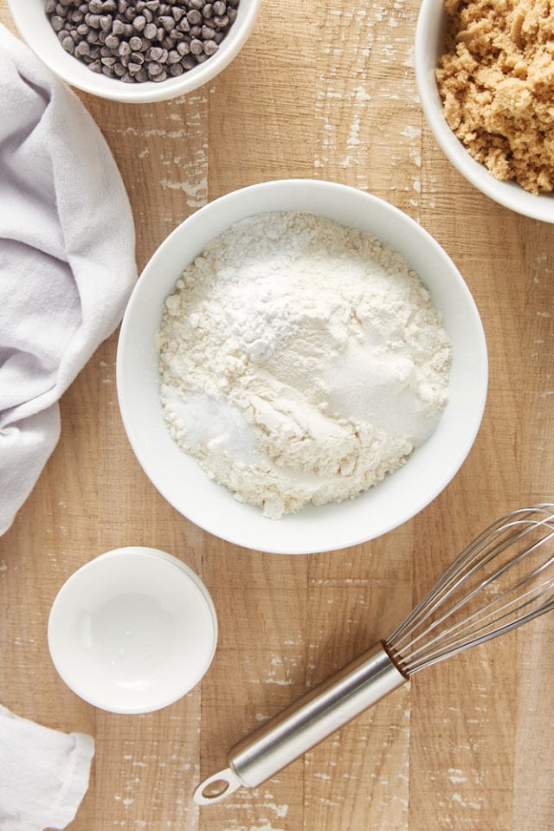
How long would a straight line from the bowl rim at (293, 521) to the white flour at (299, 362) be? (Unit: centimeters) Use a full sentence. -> The distance separating the bowl rim at (293, 521) and the white flour at (299, 362) is roughly 9.1 centimeters.
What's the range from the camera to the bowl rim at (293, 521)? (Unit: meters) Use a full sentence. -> The estimated depth of the bowl rim at (293, 521) from the camera is 0.605 meters.
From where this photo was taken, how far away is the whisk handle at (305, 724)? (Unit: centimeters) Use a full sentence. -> Looking through the camera, the whisk handle at (305, 724) is about 62.7 centimeters away.
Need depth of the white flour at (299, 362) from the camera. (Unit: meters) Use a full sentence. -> The white flour at (299, 362) appears at a camera distance of 0.569 meters.
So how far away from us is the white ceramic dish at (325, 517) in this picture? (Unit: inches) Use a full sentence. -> In this image, the depth of the white ceramic dish at (325, 517) is roughly 23.9 inches.
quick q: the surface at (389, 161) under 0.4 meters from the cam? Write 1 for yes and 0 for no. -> 0
